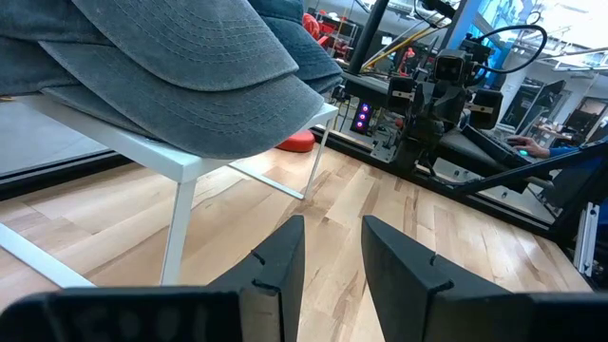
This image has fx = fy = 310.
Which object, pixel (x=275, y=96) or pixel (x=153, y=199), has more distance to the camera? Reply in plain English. The more distant is pixel (x=153, y=199).
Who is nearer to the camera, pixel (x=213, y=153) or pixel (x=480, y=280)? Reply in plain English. I'd say pixel (x=480, y=280).
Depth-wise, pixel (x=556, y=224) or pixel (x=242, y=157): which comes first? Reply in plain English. Should be pixel (x=242, y=157).
